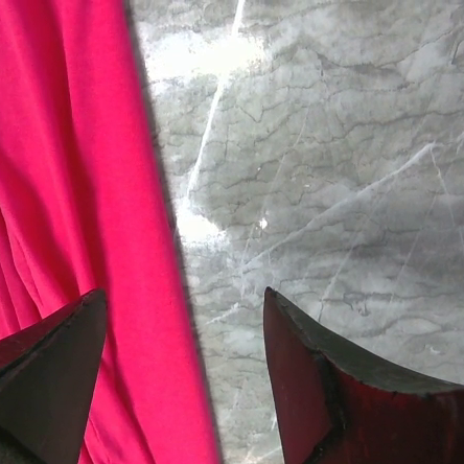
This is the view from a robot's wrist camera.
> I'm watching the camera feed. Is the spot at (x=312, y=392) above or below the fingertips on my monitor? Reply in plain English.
The spot at (x=312, y=392) appears below the fingertips in the image.
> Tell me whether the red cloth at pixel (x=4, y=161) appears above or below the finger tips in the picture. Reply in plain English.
In the picture, the red cloth at pixel (x=4, y=161) is above the finger tips.
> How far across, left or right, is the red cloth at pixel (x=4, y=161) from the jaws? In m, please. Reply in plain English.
The left-right offset of the red cloth with respect to the end effector is 0.092 meters left.
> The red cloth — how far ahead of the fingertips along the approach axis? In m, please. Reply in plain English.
The approach-axis offset between the TCP and the red cloth is 0.082 meters.
